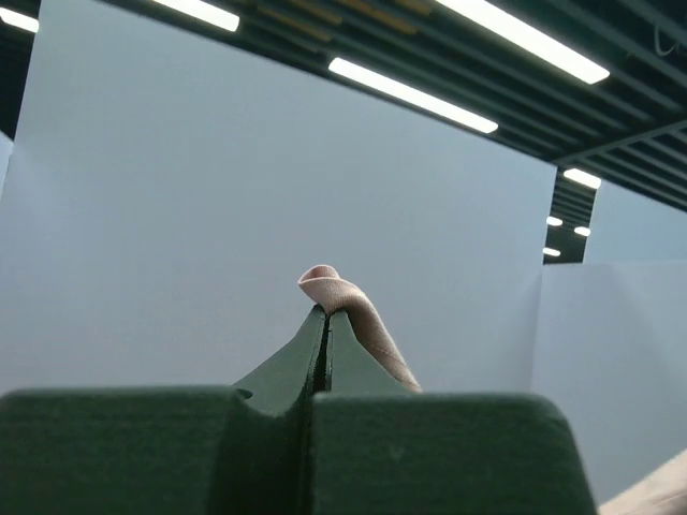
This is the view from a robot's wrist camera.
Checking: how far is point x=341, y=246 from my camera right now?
Point x=341, y=246 sits about 91.6 cm away.
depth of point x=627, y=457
89.5 cm.
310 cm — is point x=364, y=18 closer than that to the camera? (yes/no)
yes
